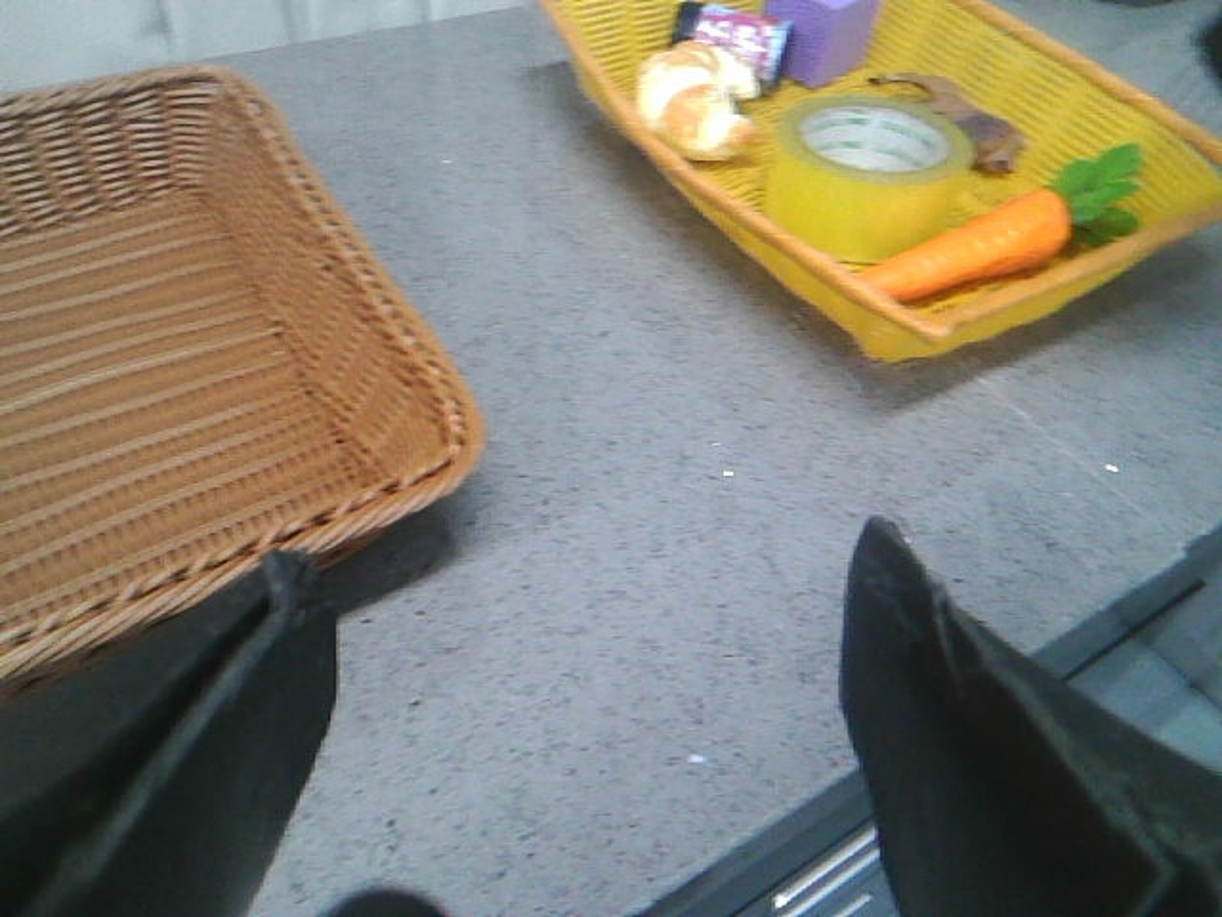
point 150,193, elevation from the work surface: 15 millimetres.
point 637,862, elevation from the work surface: 0 millimetres.
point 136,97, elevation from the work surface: 64 millimetres.
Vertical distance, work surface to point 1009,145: 28 millimetres.
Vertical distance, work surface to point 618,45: 39 millimetres.
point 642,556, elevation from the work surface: 0 millimetres.
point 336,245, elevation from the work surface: 68 millimetres.
